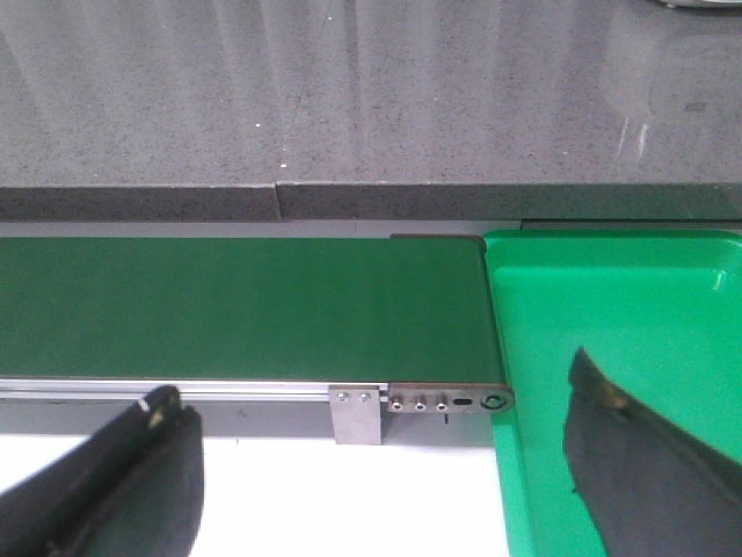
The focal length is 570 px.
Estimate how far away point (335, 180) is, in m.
0.51
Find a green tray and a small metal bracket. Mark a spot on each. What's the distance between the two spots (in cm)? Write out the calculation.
Green tray: at (650, 301), depth ≈ 51.3 cm
Small metal bracket: at (354, 403), depth ≈ 38.2 cm
Gap in the image plane ≈ 26.9 cm
Depth gap = 51.3 - 38.2 = 13.1 cm
Distance = √(gap in the image plane² + depth gap²) = √(26.9² + 13.1²) = 29.9 cm
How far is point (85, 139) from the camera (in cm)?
57.3
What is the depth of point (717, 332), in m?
0.48
